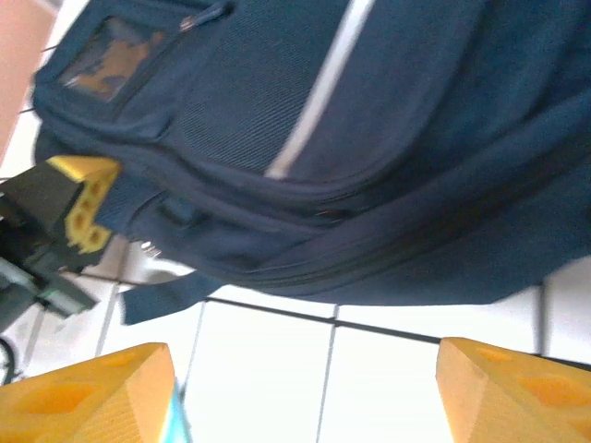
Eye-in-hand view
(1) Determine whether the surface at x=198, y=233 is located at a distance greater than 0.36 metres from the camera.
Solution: No.
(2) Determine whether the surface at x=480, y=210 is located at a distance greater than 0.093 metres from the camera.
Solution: Yes.
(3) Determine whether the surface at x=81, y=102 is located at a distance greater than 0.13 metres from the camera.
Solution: Yes.
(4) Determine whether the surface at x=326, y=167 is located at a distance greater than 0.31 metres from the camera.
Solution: No.
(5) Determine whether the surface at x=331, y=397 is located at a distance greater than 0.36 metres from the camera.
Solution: No.
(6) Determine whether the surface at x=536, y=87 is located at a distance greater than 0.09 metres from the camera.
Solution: Yes.
